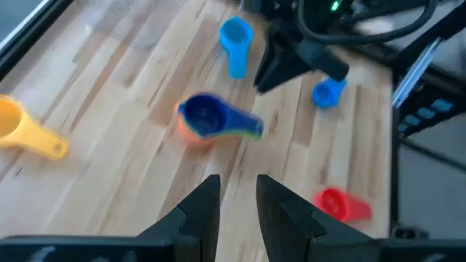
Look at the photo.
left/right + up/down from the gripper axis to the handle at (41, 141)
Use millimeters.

It's 262 millimeters left and 64 millimeters down.

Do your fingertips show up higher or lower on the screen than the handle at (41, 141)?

In the frame, the fingertips appear lower than the handle at (41, 141).

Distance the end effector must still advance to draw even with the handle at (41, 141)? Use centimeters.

Roughly 23.9 centimeters.

